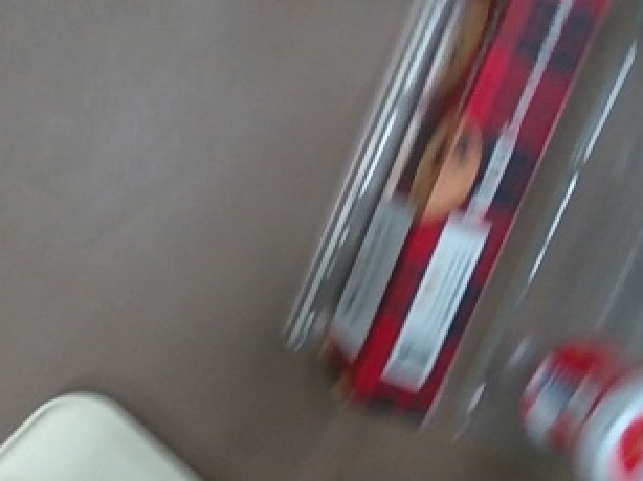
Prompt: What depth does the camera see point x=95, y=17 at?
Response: Somewhere near 44.0 centimetres.

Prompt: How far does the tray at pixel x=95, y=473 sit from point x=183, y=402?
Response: About 6.9 centimetres.

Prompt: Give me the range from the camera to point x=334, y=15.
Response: Point x=334, y=15 sits about 45.6 centimetres away.

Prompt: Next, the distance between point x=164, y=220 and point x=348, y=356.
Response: Best guess: 14.0 centimetres.

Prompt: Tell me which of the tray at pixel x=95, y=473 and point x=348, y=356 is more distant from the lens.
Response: The tray at pixel x=95, y=473 is farther.

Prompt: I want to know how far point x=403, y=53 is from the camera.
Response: Depth: 46.1 centimetres.

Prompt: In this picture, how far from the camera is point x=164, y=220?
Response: Depth: 45.6 centimetres.

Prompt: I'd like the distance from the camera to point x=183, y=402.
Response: Roughly 46.8 centimetres from the viewpoint.

